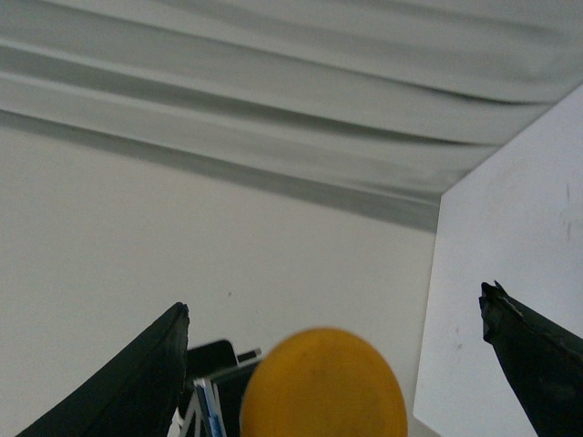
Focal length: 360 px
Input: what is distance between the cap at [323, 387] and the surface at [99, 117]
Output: 75.3 centimetres
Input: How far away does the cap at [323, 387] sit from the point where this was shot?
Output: 8.0 centimetres
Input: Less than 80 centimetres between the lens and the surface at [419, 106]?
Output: yes
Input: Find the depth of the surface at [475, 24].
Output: 38.1 centimetres
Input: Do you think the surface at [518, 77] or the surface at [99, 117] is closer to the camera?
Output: the surface at [518, 77]
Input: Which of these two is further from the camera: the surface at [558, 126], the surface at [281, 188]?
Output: the surface at [281, 188]
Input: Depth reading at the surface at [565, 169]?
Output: 45.5 centimetres
